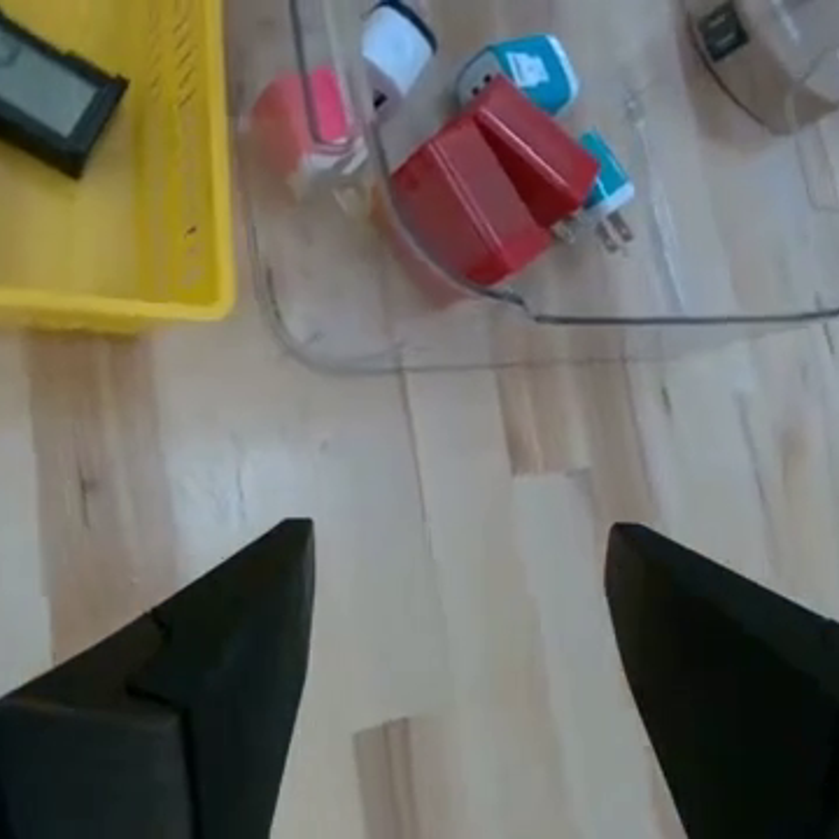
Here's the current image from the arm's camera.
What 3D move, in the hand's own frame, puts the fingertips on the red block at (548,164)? Right 49 mm, up 47 mm, forward 209 mm.
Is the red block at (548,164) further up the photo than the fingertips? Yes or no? Yes.
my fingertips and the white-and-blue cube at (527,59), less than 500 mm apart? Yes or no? Yes.
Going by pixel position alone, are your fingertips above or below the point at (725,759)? Above.
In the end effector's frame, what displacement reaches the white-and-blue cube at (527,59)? Right 45 mm, up 88 mm, forward 251 mm.
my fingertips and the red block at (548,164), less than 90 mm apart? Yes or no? No.
